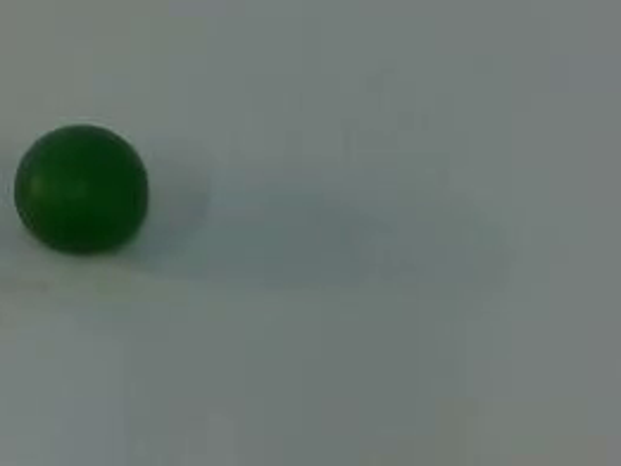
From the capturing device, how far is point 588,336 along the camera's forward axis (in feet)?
1.593

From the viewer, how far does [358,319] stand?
1.583ft

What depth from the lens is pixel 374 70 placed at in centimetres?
54.0

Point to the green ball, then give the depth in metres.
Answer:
(82, 186), 0.461 metres

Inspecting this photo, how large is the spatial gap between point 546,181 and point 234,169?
0.109 metres

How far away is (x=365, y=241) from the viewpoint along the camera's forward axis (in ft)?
1.639

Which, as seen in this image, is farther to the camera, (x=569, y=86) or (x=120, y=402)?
(x=569, y=86)

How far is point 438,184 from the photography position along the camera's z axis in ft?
1.690

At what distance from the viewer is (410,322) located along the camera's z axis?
0.483m

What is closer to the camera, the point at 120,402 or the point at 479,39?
the point at 120,402

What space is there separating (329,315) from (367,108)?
0.088 meters

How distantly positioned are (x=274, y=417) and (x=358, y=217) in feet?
0.271

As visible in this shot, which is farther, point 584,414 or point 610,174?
point 610,174

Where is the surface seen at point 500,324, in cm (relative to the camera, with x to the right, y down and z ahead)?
(6.3, 3.1, 48.5)

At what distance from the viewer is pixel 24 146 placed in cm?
51.1

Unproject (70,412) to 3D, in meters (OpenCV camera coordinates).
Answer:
(-0.077, 0.057, 0.456)

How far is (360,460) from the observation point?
1.493 ft

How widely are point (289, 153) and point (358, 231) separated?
40mm
